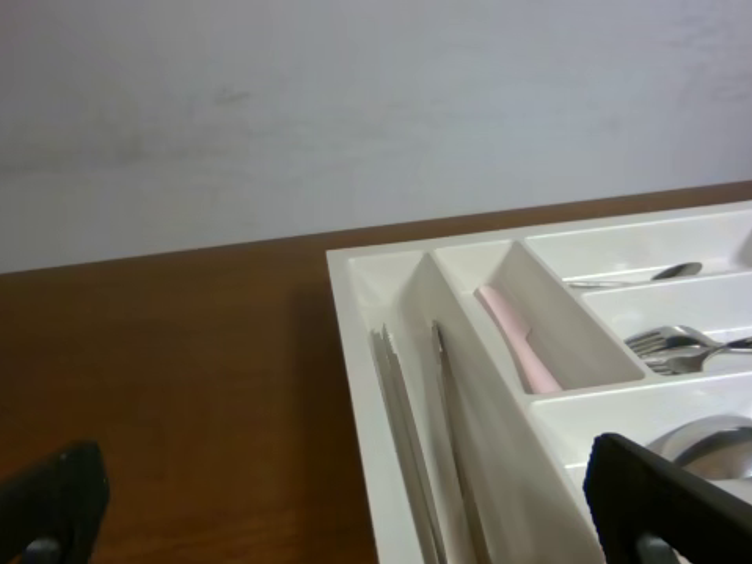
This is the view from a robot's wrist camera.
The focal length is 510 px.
The lateral move that lines the hand up with the fork at x=671, y=336 is 24.1 centimeters right.
Projected onto the approach axis, the distance from the fingertips to the fork at x=671, y=336 comes to 25.4 centimeters.
The forward distance from the fingertips along the approach axis to the spoon at x=722, y=446 is 14.2 centimeters.
